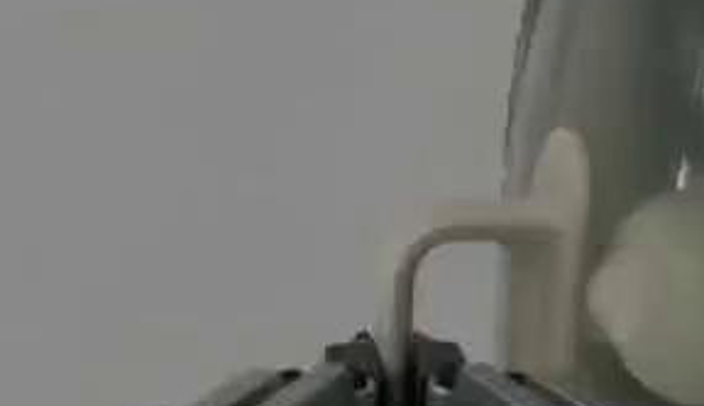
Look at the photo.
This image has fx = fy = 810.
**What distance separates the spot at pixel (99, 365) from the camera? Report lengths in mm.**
It's about 511 mm away.

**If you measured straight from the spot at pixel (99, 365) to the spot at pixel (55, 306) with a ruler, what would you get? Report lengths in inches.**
That's roughly 1.8 in.

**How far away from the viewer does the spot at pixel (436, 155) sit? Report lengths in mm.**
Its depth is about 491 mm.

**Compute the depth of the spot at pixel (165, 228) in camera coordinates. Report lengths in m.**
The camera is 0.490 m from the spot at pixel (165, 228).

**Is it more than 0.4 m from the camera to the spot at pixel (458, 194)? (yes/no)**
Yes.

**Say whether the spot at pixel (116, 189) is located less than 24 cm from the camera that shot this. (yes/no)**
No.

